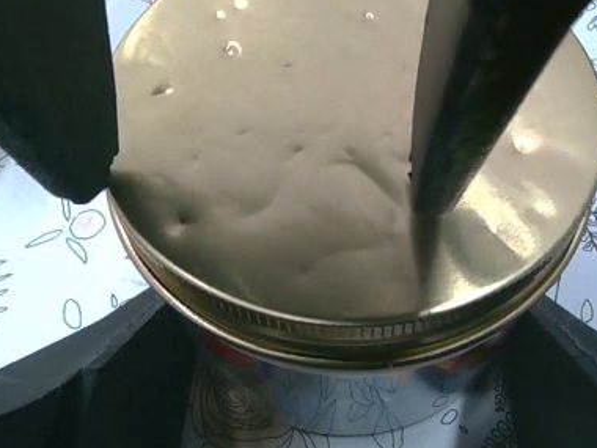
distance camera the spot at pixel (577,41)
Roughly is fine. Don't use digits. ten centimetres
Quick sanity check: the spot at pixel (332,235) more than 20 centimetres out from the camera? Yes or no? no
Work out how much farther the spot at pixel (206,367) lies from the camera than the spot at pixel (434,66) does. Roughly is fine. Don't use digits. eight centimetres
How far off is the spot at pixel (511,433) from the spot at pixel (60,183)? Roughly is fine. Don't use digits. eleven centimetres
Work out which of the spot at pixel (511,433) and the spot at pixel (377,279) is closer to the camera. the spot at pixel (377,279)
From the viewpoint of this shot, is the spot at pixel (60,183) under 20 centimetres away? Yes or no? yes
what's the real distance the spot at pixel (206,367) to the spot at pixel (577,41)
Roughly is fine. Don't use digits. ten centimetres
